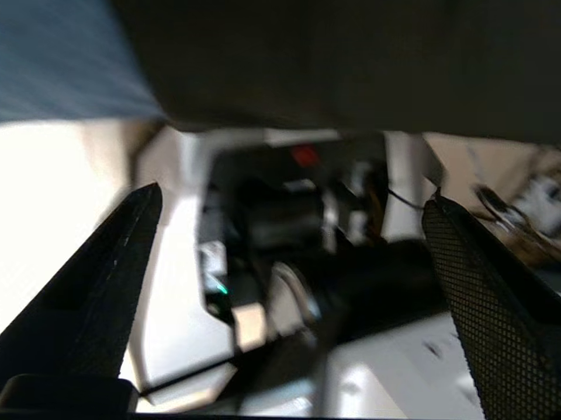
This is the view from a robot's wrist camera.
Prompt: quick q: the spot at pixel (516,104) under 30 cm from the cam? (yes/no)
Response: yes

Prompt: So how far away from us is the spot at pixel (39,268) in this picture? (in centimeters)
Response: Around 73.3 cm.

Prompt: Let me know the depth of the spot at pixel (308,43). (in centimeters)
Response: Estimated at 14.0 cm.

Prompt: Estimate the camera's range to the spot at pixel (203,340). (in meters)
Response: About 0.659 m.

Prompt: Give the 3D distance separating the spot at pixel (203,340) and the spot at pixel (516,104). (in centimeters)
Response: Estimated: 59.7 cm.

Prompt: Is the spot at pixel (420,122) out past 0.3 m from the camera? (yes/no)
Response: no

